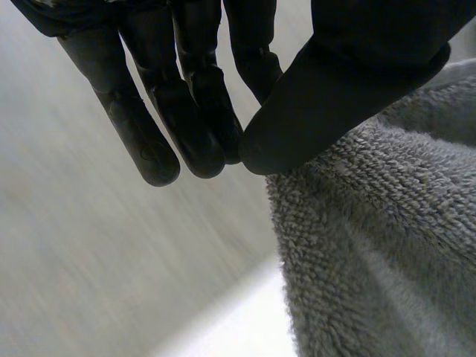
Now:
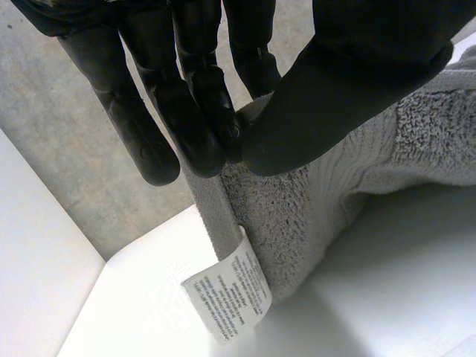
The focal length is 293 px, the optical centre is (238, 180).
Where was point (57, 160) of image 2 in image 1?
out of view
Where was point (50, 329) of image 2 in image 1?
out of view
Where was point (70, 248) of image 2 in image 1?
out of view
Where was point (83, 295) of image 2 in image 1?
out of view
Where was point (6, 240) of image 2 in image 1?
out of view
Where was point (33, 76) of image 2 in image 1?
out of view
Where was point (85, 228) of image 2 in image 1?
out of view
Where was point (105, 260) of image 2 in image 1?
out of view
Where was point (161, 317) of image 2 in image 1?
out of view
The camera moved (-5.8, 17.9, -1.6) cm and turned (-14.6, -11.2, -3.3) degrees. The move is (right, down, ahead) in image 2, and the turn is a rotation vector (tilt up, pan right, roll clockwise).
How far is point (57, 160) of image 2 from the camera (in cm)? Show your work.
Same point in image 1: out of view, so can't triangulate
Depth ≈ 59.4 cm
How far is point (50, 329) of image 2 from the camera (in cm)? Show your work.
Same point in image 1: out of view, so can't triangulate
Depth ≈ 38.7 cm
